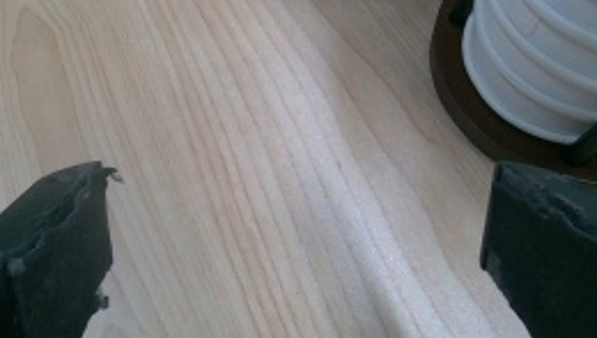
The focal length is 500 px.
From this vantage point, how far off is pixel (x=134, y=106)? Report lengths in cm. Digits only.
19.7
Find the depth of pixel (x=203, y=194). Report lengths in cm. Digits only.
18.0
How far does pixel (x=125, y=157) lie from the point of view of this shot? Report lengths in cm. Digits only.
18.8
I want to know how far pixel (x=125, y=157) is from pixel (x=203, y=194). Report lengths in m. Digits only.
0.036
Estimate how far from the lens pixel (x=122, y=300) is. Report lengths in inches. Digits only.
6.5
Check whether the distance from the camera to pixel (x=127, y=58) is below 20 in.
Yes.
